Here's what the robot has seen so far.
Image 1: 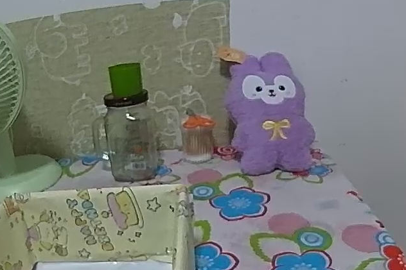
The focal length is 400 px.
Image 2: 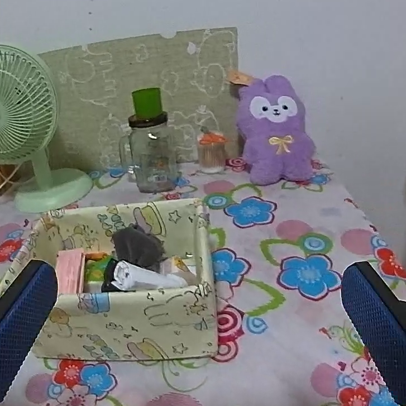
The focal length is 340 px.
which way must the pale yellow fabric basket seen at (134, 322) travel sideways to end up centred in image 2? Right.
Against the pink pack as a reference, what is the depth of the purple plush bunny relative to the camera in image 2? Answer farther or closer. Farther.
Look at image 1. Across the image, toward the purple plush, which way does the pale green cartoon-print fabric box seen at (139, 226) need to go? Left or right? Right.
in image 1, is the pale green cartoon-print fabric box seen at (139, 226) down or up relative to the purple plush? Down.
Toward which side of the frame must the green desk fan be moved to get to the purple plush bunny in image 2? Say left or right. Right.
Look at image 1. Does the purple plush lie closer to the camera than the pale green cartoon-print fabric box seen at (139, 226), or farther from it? Farther.
